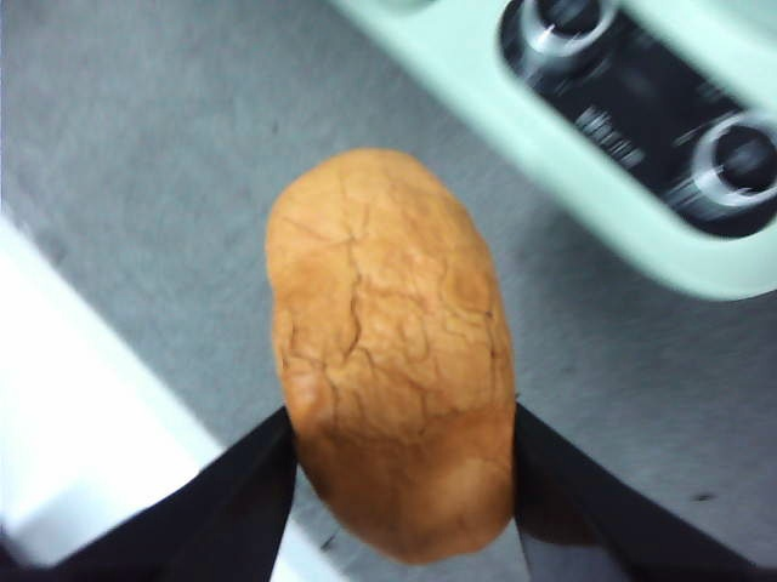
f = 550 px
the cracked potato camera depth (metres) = 0.103
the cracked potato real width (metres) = 0.048
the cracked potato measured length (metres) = 0.089
